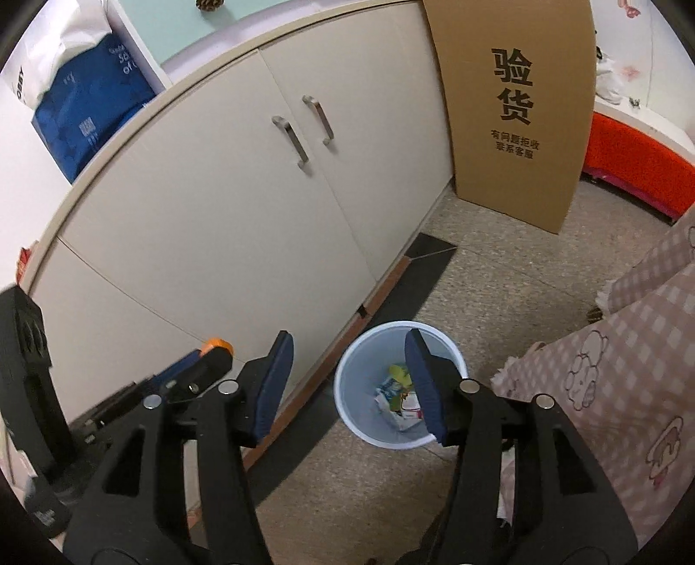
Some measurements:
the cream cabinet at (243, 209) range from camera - 39.0 centimetres.
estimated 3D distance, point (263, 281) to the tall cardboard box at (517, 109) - 76.1 centimetres.
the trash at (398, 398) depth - 61.4 centimetres.
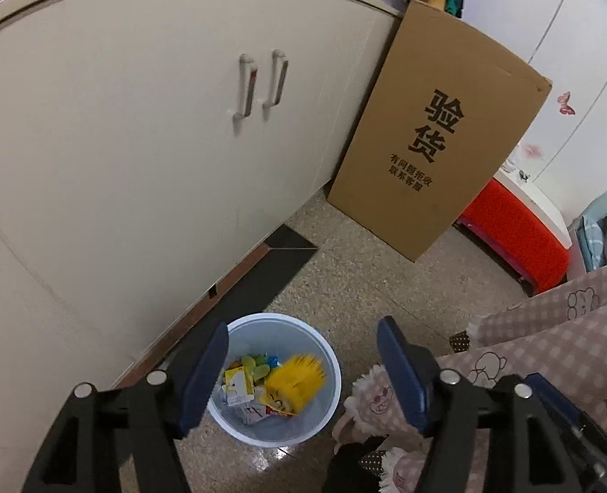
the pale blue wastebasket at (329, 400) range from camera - 43.3 centimetres.
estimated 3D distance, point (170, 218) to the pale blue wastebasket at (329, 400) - 41.0 centimetres.
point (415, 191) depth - 83.1 centimetres.
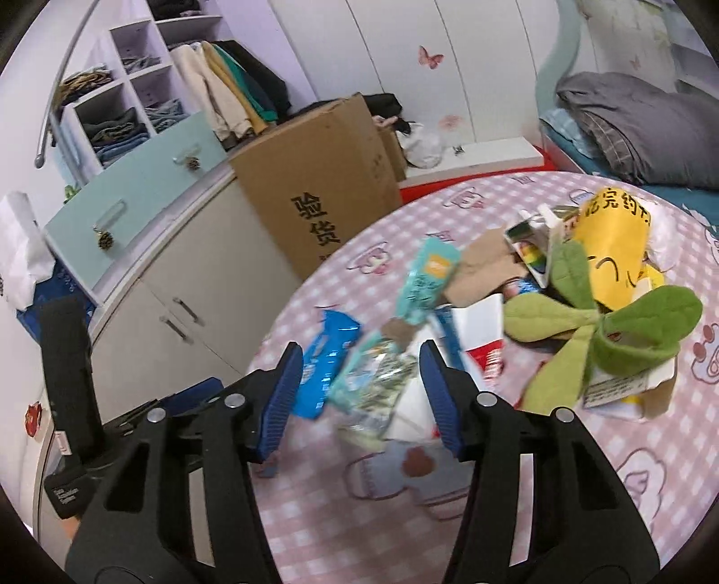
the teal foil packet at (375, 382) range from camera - 16.9 centimetres.
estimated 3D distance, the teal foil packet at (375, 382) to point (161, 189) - 90.8 centimetres.
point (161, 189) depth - 69.0 centimetres.
